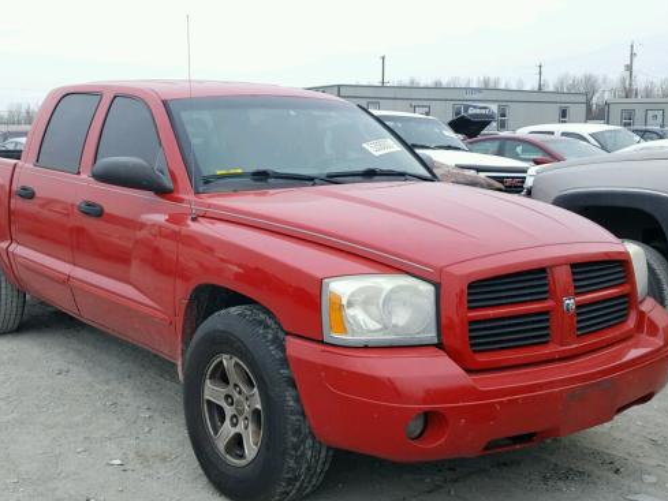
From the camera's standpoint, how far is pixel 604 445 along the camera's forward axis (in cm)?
454

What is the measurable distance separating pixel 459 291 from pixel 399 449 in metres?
0.61

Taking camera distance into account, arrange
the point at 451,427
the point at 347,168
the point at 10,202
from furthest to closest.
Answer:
the point at 10,202
the point at 347,168
the point at 451,427

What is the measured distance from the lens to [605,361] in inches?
143

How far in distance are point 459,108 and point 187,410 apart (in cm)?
4745

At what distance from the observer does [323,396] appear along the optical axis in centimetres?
331

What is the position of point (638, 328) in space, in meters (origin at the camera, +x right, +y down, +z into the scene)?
(1.33, 0.34, 3.97)

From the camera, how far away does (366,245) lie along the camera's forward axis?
347cm

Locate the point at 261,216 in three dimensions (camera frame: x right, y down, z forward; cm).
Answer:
(-31, -15, 383)

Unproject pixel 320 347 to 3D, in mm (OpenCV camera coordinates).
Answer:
(-51, 360, 3335)

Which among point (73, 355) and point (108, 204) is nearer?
point (108, 204)

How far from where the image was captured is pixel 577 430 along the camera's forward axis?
3.55 meters

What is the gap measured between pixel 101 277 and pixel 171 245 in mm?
822

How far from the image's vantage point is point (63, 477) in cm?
403

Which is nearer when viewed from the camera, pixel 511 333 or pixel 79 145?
pixel 511 333

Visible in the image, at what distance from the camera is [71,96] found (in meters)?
5.64

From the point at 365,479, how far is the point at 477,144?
10840mm

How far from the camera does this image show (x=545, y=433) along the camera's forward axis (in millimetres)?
3449

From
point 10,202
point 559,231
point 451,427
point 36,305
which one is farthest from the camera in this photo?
point 36,305

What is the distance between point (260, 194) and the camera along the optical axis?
165 inches

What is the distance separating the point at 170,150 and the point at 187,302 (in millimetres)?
843

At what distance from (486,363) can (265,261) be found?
0.95 m

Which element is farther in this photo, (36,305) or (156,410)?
(36,305)
